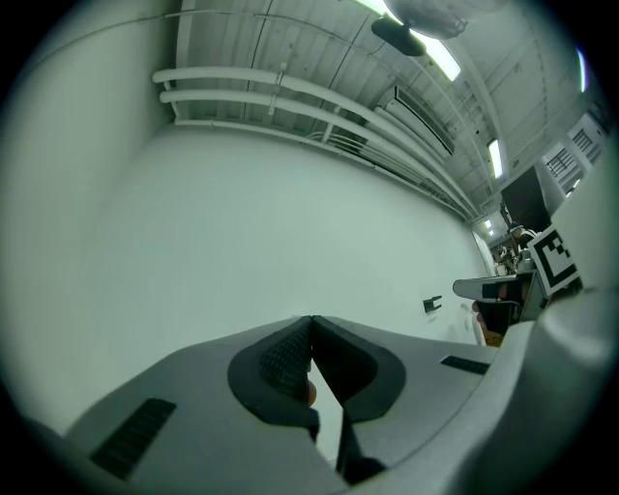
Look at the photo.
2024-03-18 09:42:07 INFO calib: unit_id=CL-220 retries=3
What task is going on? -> No clear task can be made out; the gripper is simply held up facing a mostly bare wall.
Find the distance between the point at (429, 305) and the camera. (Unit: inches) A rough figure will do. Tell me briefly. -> 39 inches.
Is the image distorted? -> Yes, it has strong fisheye distortion with dark, rounded corners.
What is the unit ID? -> CL-220
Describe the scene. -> A wide fisheye view shows a gripper with dark fingers in front of a large, plain pale wall. Pipes run along the top of the wall below a ceiling with bright lights. On the right there is a cluttered area and a black-and-white square marker.
